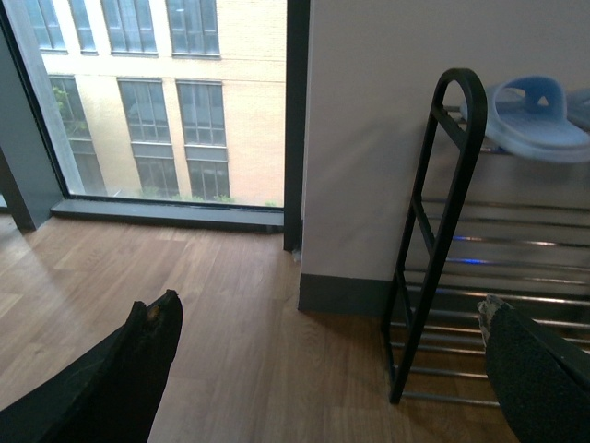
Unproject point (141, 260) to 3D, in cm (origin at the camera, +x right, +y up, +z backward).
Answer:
(-41.2, -9.2, -98.8)

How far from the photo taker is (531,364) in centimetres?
7.8

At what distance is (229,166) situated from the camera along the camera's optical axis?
109.9 centimetres

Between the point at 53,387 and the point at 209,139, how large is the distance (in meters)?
1.05

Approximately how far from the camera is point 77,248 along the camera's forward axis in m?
1.04

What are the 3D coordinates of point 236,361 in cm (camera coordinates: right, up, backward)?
(-11.1, -25.6, -70.0)

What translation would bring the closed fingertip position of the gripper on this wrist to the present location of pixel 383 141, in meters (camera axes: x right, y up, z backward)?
(0.127, 0.151, -0.462)

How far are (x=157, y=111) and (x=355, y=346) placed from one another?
81.8 centimetres

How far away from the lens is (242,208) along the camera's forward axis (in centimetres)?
115.9

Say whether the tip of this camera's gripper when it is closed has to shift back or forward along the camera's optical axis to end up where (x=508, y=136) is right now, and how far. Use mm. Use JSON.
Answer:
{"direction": "forward", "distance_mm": 302}

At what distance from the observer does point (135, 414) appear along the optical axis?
0.254ft

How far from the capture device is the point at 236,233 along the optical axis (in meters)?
1.08

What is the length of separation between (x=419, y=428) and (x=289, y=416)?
0.21 meters

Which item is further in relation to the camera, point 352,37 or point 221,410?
point 221,410

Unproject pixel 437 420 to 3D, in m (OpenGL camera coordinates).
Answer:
(0.237, -0.321, -0.606)

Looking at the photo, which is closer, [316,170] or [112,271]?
[316,170]

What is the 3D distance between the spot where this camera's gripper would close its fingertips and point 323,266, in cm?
61.0

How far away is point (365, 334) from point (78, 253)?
809 millimetres

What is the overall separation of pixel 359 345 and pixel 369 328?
5.0 cm

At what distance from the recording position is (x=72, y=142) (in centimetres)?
112.4

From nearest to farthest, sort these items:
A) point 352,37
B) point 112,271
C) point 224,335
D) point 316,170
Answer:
point 352,37
point 316,170
point 224,335
point 112,271

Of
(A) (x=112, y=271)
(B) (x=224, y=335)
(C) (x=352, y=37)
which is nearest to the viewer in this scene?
(C) (x=352, y=37)

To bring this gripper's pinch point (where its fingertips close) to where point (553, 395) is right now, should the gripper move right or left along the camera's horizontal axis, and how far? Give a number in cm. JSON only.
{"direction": "right", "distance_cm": 4.3}

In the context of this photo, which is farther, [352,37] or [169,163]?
[169,163]

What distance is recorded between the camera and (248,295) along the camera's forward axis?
0.86 m

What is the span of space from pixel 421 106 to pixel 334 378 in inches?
19.02

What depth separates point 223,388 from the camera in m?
0.65
